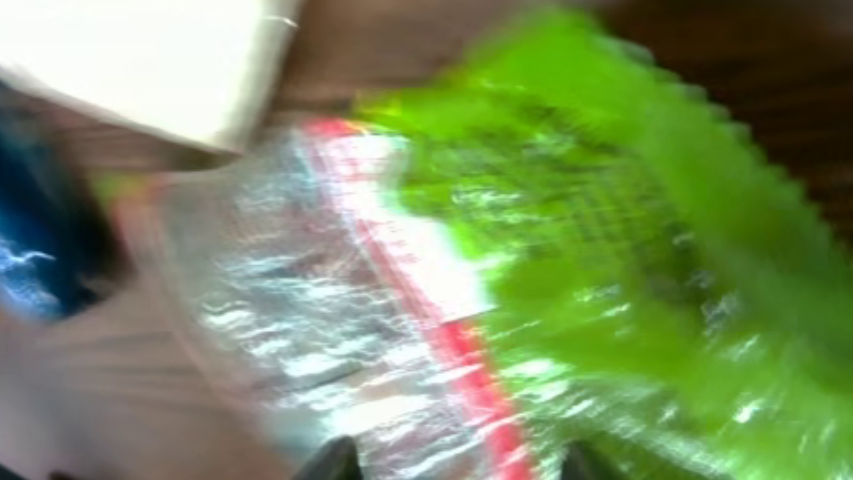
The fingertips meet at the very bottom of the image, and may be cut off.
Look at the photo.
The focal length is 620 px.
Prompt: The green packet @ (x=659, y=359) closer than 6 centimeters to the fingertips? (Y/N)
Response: Y

